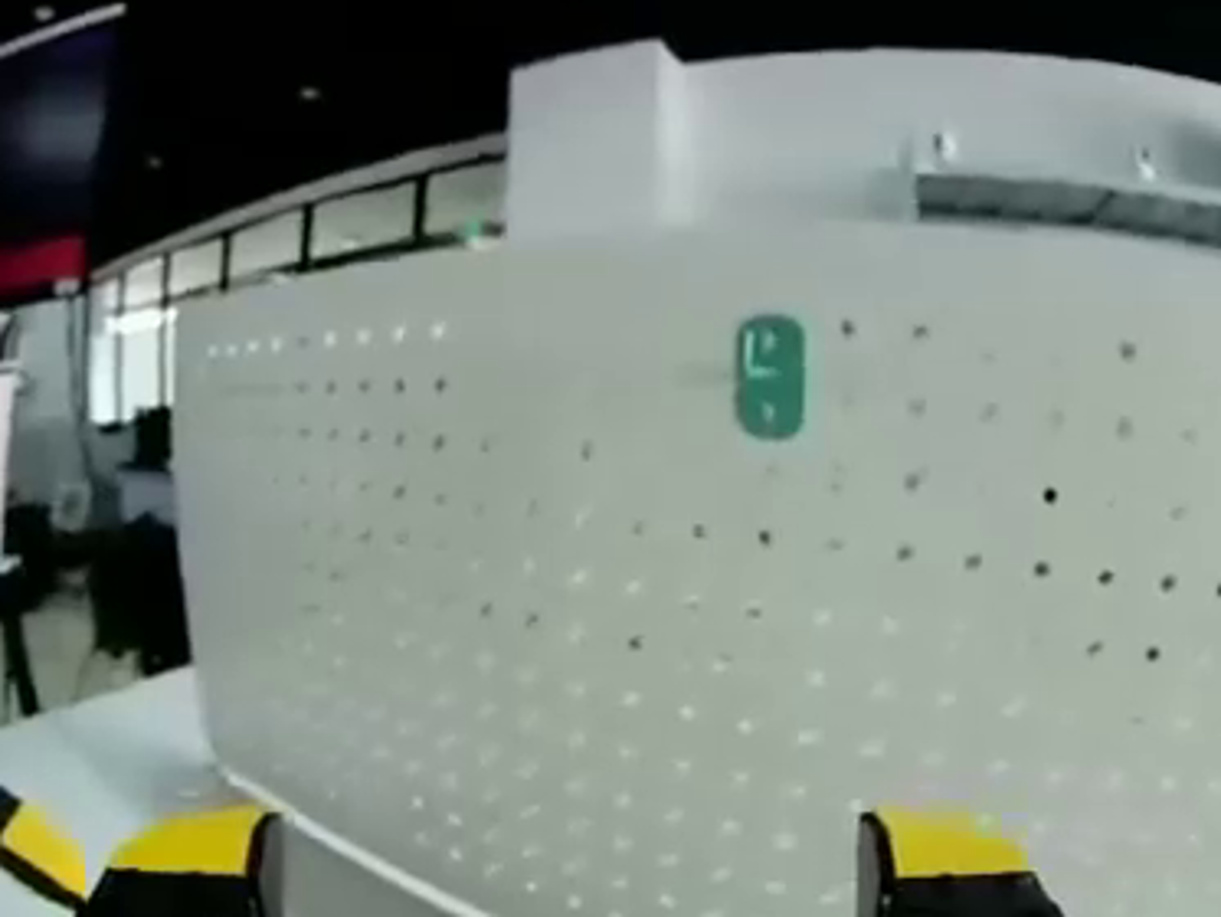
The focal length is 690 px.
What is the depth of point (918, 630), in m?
0.222
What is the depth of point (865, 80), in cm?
219.8
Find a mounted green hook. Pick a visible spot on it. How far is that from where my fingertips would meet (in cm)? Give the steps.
Where the fingertips would meet: at (626, 778), depth ≈ 12.8 cm
Mounted green hook: at (770, 378), depth ≈ 23.8 cm
Ahead = object depth - fingertip depth = 23.8 - 12.8 = 11.0 cm
Right of the fingertips ≈ 6.1 cm
Down from the fingertips ≈ -9.7 cm
Straight-line distance = sqrt(ahead^2 + right^2 + down^2) = sqrt(11.0^2 + 6.1^2 + (-9.7)^2) = 15.9 cm
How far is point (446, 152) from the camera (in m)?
3.509
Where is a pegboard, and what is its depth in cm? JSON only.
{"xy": [820, 604], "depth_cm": 24.0}
